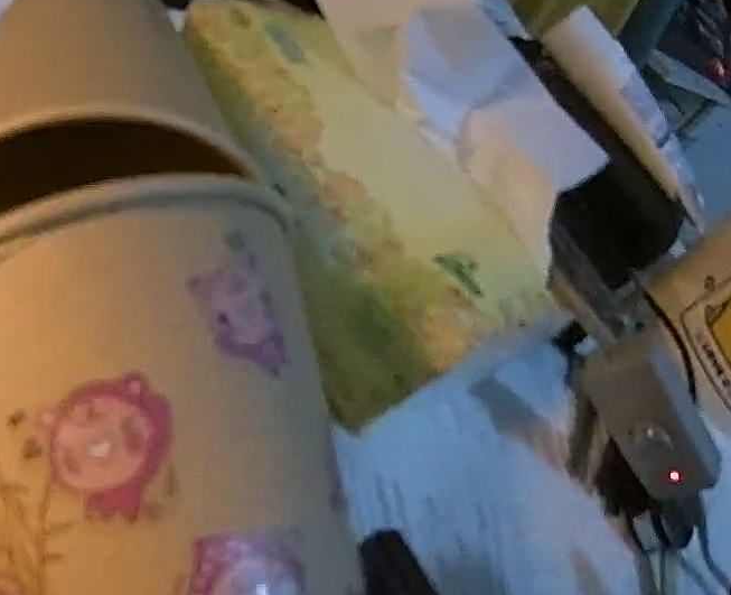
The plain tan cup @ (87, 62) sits 0.111 meters from the camera.
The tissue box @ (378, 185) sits 0.172 meters from the camera.
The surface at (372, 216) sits 0.166 meters from the camera.
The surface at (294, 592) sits 0.084 meters from the camera.
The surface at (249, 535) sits 0.081 meters from the camera.
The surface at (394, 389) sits 0.164 meters from the camera.
